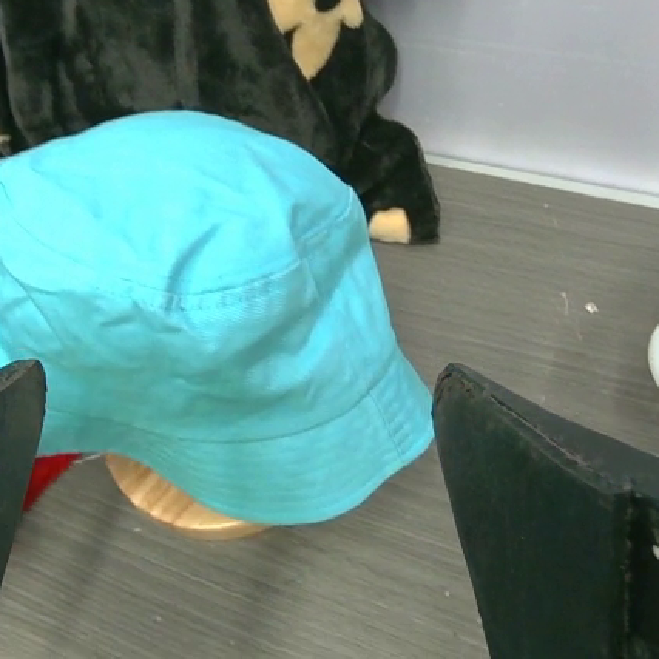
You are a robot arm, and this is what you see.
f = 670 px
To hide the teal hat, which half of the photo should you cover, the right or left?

left

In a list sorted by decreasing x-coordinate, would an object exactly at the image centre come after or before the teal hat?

before

